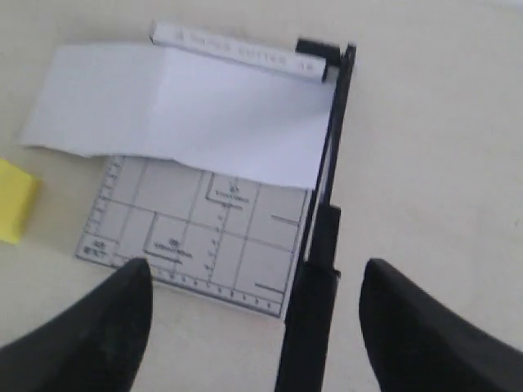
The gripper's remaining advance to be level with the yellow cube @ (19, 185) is 24.1 centimeters.
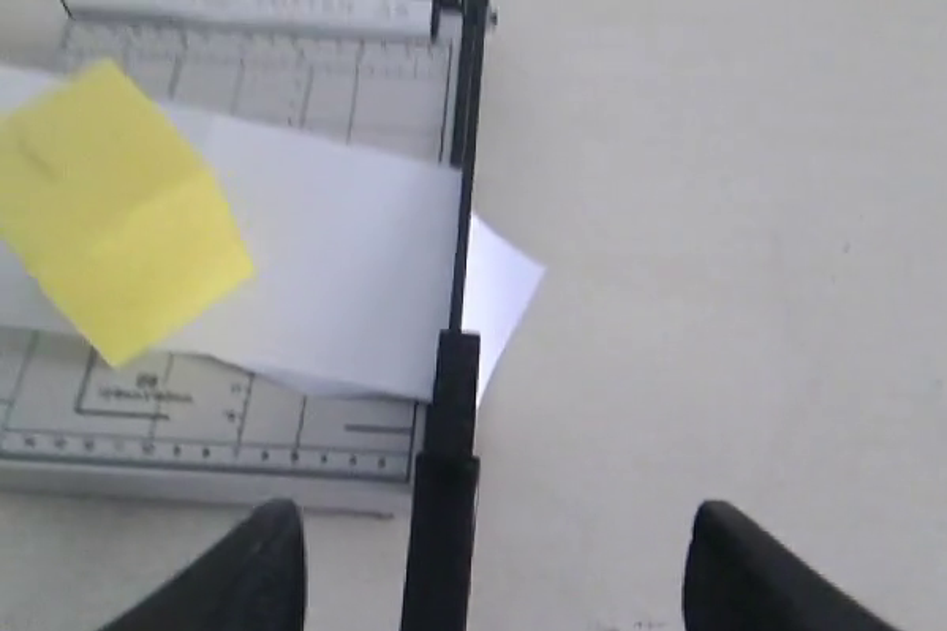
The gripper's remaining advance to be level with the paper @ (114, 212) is 14.3 centimeters.
